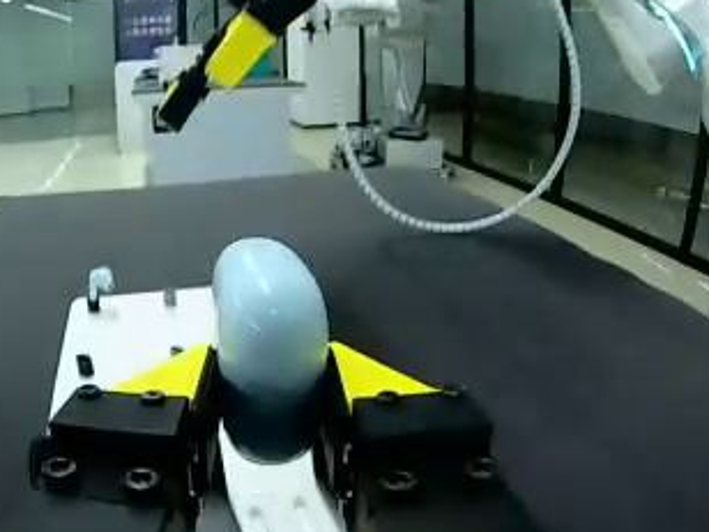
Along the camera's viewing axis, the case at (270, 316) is 3.7 inches out.
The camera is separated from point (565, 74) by 102.5 inches.
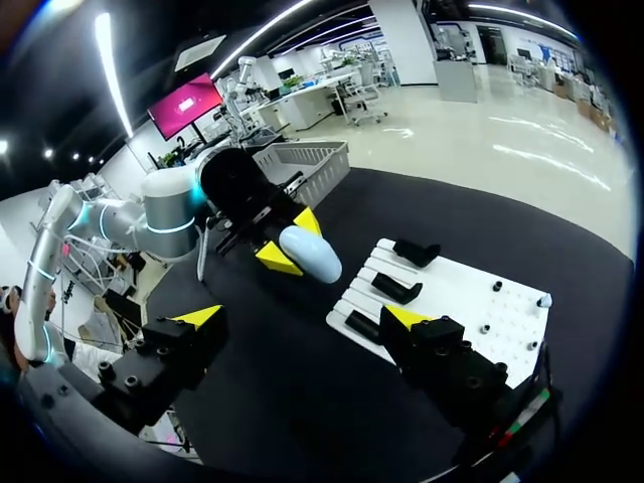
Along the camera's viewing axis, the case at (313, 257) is 5.9 inches out.
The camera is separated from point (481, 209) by 10.9 inches.
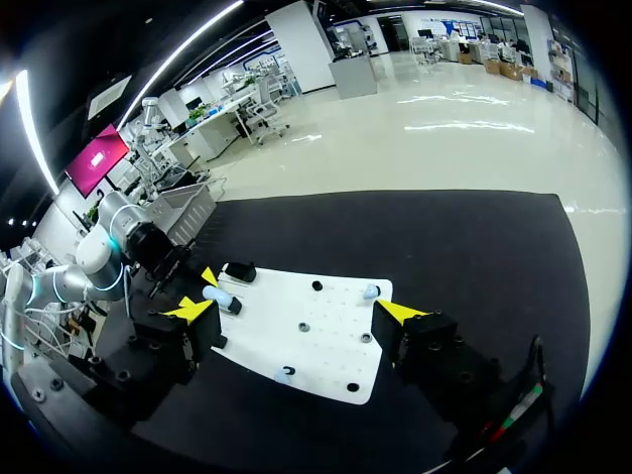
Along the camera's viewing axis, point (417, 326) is 2.8 inches out.
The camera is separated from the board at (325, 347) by 9.2 inches.
